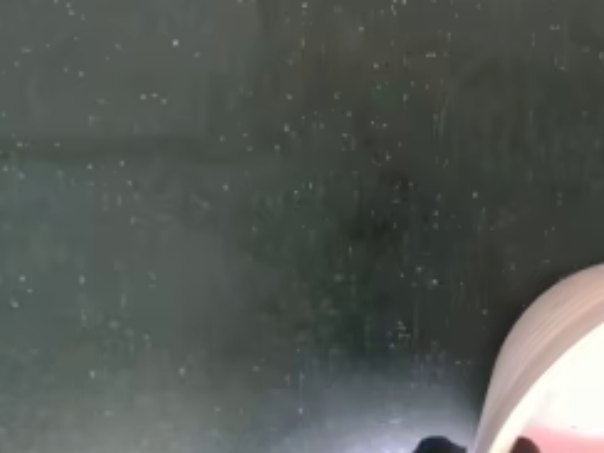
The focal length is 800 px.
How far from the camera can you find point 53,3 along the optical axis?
152 millimetres

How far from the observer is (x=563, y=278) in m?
0.15

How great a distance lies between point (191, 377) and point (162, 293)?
0.02 meters

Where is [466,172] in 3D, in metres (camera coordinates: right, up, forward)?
(0.032, 0.011, 0.153)

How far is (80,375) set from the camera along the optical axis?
0.505 ft

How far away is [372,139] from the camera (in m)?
0.15

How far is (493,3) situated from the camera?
153 mm

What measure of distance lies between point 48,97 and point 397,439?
9.0cm

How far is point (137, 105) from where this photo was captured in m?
0.15

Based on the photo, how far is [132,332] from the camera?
0.15 m

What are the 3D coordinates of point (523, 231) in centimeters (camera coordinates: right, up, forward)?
(4.4, -0.1, 15.3)

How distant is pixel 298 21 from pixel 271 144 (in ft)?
0.08

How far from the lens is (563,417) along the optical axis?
153 mm

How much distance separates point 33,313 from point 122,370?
19mm

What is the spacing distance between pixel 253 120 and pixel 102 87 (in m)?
0.03

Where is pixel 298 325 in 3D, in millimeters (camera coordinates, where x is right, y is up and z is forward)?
(0, -19, 154)

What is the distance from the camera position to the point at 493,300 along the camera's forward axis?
153 millimetres

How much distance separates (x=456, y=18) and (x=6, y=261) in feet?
0.31
